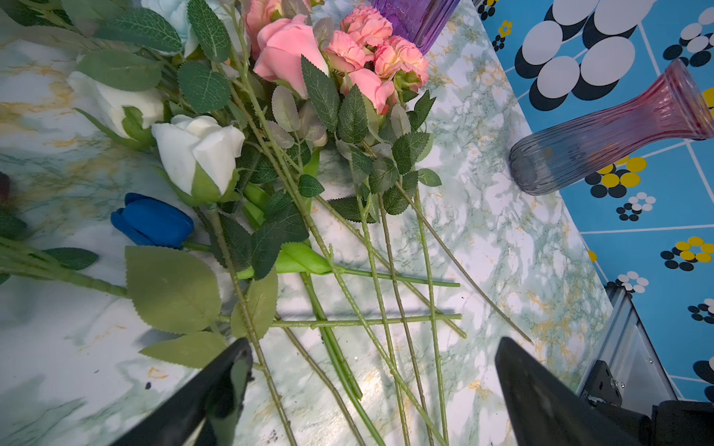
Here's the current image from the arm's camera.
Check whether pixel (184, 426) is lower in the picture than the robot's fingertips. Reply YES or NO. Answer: YES
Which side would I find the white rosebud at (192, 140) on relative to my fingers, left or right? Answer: left
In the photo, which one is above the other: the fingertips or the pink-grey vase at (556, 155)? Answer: the pink-grey vase at (556, 155)
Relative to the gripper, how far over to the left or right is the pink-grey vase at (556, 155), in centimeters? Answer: right: 30
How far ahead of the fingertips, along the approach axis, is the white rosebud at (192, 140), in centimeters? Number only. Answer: 11
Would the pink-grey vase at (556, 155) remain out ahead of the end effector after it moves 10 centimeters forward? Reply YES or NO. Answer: YES
